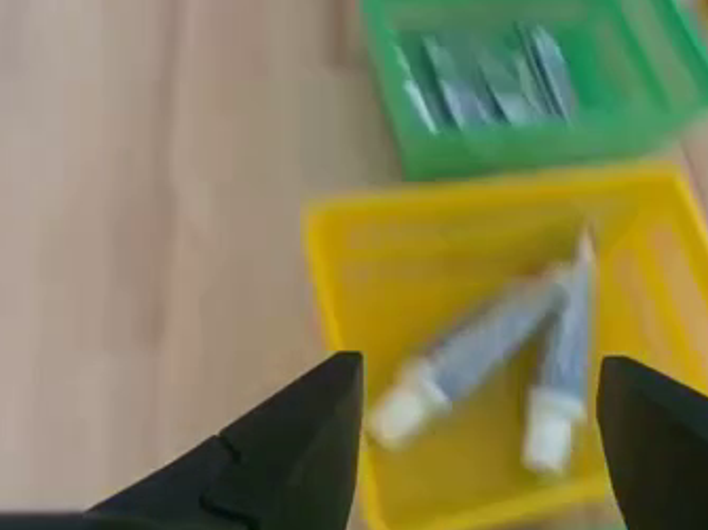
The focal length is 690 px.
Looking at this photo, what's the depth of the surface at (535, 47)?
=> 342 millimeters
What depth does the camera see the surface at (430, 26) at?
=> 338 millimeters
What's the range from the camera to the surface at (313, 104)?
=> 323 millimeters
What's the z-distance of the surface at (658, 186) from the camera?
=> 262 millimeters
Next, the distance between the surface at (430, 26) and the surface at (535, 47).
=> 56 millimeters
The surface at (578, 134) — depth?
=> 270 millimeters
